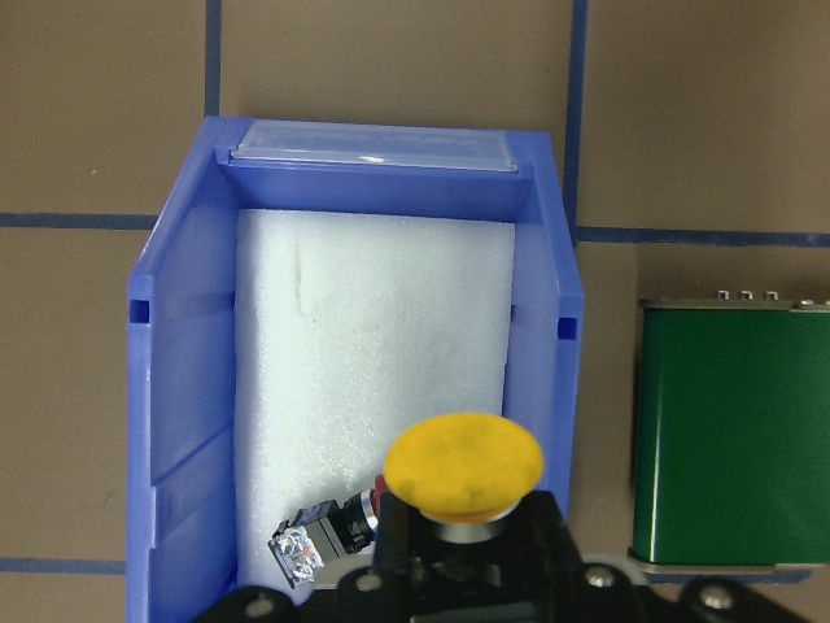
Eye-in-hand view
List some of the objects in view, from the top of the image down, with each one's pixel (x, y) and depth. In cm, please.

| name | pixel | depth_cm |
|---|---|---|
| white foam sheet | [353, 331] | 37.6 |
| green metal box | [733, 432] | 34.4 |
| blue plastic bin | [182, 535] | 30.9 |

